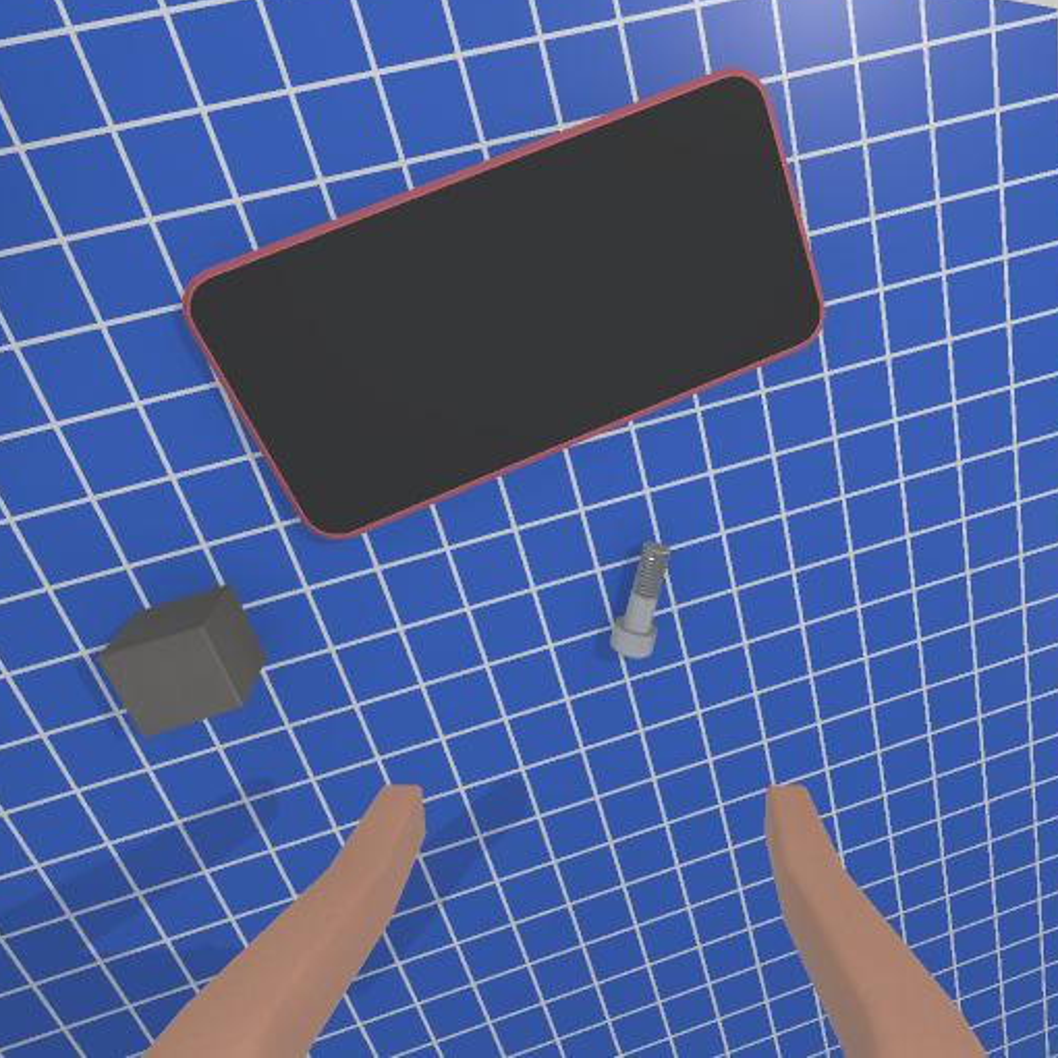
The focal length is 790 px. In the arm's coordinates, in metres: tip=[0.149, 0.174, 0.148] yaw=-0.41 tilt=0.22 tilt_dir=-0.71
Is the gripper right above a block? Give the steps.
Block: pixel (183, 660)
Where the gripper would land: (551, 619)
Gap right in the image ≈ -0.087 m
Gap up in the image ≈ 0.011 m, ignoring height (the point only appears below the landing spot because of the viewpoint)
Image right, in the arm's axes = (cos(yaw), sin(yaw)) = (cos(-0.41), sin(-0.41)) = (0.917, -0.399)
Image up, in the arm's axes = (-sin(yaw), cos(yaw)) = (0.399, 0.917)
Move = gap right × image right + gap up × image up = -0.087 × (0.917, -0.399) + 0.011 × (0.399, 0.917) = (-0.075, 0.045) m
Target = tip + move = (0.149, 0.174) + (-0.075, 0.045) = (0.074, 0.219) m
Length of the move = √((-0.075)² + 0.045²) = 0.087 m
Lined up (within 0.02 m)? 0.087 ≥ 0.02, so no
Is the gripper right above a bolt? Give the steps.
Bolt: pixel (639, 606)
Where the gripper would land: (551, 619)
Gap right in the image ≈ 0.024 m
Gap up in the image ≈ 0.007 m
Image right, in the arm's axes = (cos(yaw), sin(yaw)) = (cos(-0.41), sin(-0.41)) = (0.917, -0.399)
Image up, in the arm's axes = (-sin(yaw), cos(yaw)) = (0.399, 0.917)
Move = gap right × image right + gap up × image up = 0.024 × (0.917, -0.399) + 0.007 × (0.399, 0.917) = (0.025, -0.003) m
Target = tip + move = (0.149, 0.174) + (0.025, -0.003) = (0.174, 0.171) m
Length of the move = √(0.025² + (-0.003)²) = 0.025 m
Lined up (within 0.02 m)? 0.025 ≥ 0.02, so no
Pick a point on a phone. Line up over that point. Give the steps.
Phone: pixel (515, 305)
Where the gripper would land: (551, 619)
Gap right in the image ≈ -0.006 m
Gap up in the image ≈ 0.089 m
Image right, in the arm's axes = (cos(yaw), sin(yaw)) = (cos(-0.41), sin(-0.41)) = (0.917, -0.399)
Image up, in the arm's axes = (-sin(yaw), cos(yaw)) = (0.399, 0.917)
Move = gap right × image right + gap up × image up = -0.006 × (0.917, -0.399) + 0.089 × (0.399, 0.917) = (0.030, 0.084) m
Target = tip + move = (0.149, 0.174) + (0.030, 0.084) = (0.179, 0.258) m
Length of the move = √(0.030² + 0.084²) = 0.089 m
Lined up already (within 0.02 m)? 0.089 ≥ 0.02, so no
